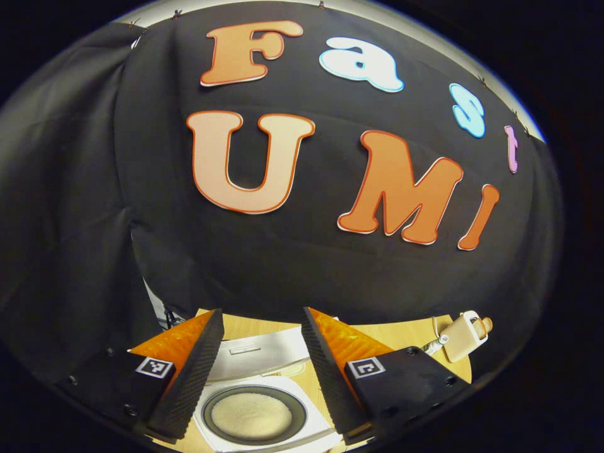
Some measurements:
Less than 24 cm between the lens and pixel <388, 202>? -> No.
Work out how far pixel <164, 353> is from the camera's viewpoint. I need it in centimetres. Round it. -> Approximately 6 cm.
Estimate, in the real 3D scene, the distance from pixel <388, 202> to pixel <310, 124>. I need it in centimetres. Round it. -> Approximately 28 cm.
